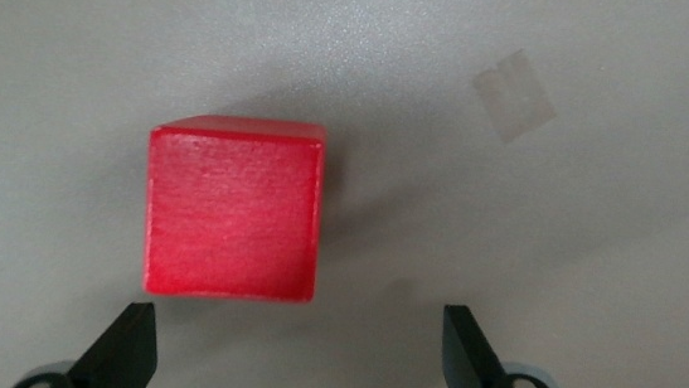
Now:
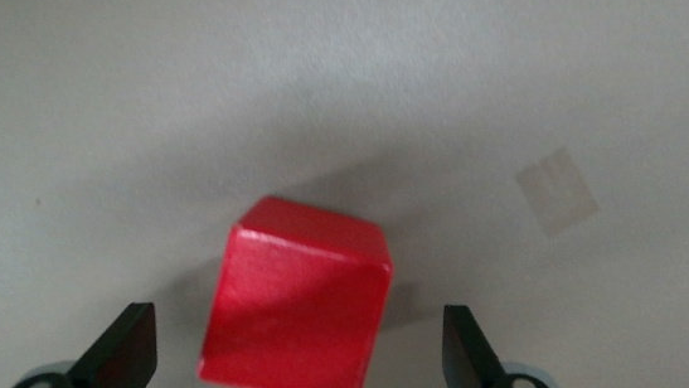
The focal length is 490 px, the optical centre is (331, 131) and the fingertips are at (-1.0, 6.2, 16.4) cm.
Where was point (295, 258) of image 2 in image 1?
[220, 153]
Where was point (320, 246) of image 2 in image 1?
[247, 138]
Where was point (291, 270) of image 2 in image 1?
[218, 165]
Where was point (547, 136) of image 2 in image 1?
[505, 40]
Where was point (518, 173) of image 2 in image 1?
[474, 76]
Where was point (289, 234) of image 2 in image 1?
[213, 132]
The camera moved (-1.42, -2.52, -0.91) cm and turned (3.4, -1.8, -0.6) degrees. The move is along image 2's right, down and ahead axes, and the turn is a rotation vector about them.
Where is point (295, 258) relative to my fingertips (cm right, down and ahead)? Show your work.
In image 1: (220, 153)
Lens distortion: small
Corrected for the turn = (220, 153) rotated by (-3.4, 1.8, 0.6) degrees = (235, 181)
Parallax in y = 181 − 258 = -77 px
Pixels from centre = 181 − 131 = 50 px
Depth = (focal length × move down − pixels from centre × move ahead) / parallax = (490 × (-2.52) − 50 × (-0.91)) / (-77) = (-1234.8 − (-45.5)) / (-77) = -1189.3 / (-77) = 15.4 cm
Right of the camera = (x − centre x) × depth / focal length = (295 − 331) × 15.4 / 490 = -1.1 cm
Down from the camera = (y − centre y) × depth / focal length = (258 − 131) × 15.4 / 490 = 4.0 cm
From the fingertips = (right, down, depth) − fingertips = (-1.1, 4.0, 15.4) − (-1.0, 6.2, 16.4) = (-0.1, -2.2, -1.0) cm
Between the fingers? no
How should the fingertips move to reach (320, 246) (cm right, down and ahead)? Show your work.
In image 1: (247, 138)
Lens distortion: small
Corrected for the turn = (247, 138) rotated by (-3.4, 1.8, 0.6) degrees = (262, 166)
Parallax in y = 166 − 246 = -80 px
Pixels from centre = 166 − 131 = 35 px
Depth = (focal length × move down − pixels from centre × move ahead) / parallax = (490 × (-2.52) − 35 × (-0.91)) / (-80) = (-1234.8 − (-31.85)) / (-80) = -1202.95 / (-80) = 15.0 cm
Right of the camera = (x − centre x) × depth / focal length = (320 − 331) × 15.0 / 490 = -0.3 cm
Down from the camera = (y − centre y) × depth / focal length = (246 − 131) × 15.0 / 490 = 3.5 cm
From the fingertips = (right, down, depth) − fingertips = (-0.3, 3.5, 15.0) − (-1.0, 6.2, 16.4) = (0.7, -2.7, -1.4) cm
Between the fingers? no
